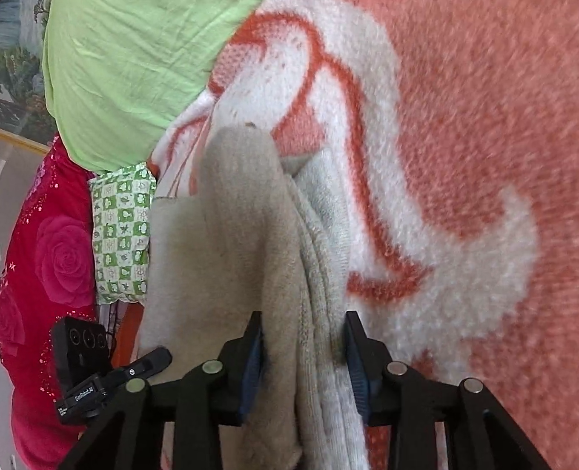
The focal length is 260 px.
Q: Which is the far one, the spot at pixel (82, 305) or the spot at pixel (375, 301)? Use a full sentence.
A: Seen from the camera, of the spot at pixel (82, 305) and the spot at pixel (375, 301) the further one is the spot at pixel (82, 305).
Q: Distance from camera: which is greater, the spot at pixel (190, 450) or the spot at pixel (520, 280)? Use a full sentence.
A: Depth comparison of the spot at pixel (190, 450) and the spot at pixel (520, 280): the farther is the spot at pixel (520, 280).
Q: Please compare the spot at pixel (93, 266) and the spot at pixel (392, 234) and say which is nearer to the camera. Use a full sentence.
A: Looking at the spot at pixel (93, 266) and the spot at pixel (392, 234), the camera sits closer to the spot at pixel (392, 234).
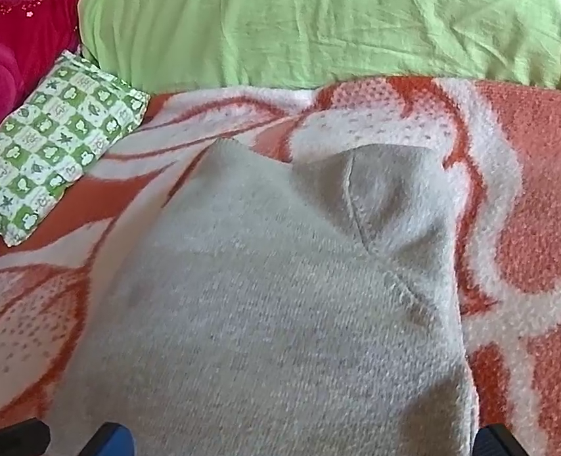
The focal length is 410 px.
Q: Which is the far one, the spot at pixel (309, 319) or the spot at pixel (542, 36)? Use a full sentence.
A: Seen from the camera, of the spot at pixel (309, 319) and the spot at pixel (542, 36) the further one is the spot at pixel (542, 36).
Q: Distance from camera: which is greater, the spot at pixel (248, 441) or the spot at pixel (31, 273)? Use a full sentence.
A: Depth comparison of the spot at pixel (248, 441) and the spot at pixel (31, 273): the farther is the spot at pixel (31, 273).
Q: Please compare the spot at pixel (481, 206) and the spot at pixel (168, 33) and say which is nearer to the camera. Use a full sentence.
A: Looking at the spot at pixel (481, 206) and the spot at pixel (168, 33), the camera sits closer to the spot at pixel (481, 206).
